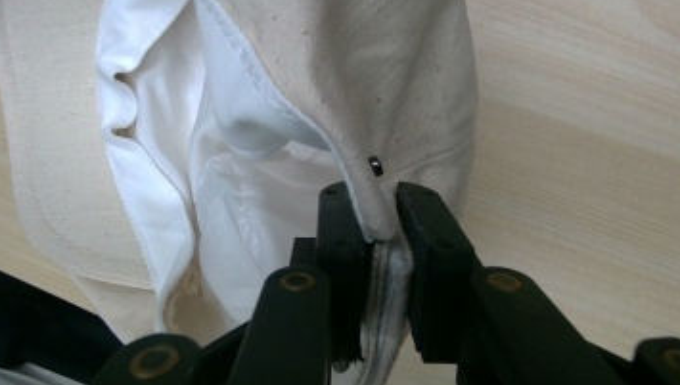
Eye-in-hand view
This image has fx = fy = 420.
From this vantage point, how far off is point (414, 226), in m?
Roughly 0.082 m

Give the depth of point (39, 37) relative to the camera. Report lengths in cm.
Roughly 23.5 cm

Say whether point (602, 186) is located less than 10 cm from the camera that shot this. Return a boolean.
False

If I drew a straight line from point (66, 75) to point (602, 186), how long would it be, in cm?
Roughly 29.0 cm

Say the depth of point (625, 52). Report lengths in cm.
Roughly 19.0 cm

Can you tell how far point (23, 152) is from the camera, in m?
Roughly 0.247 m

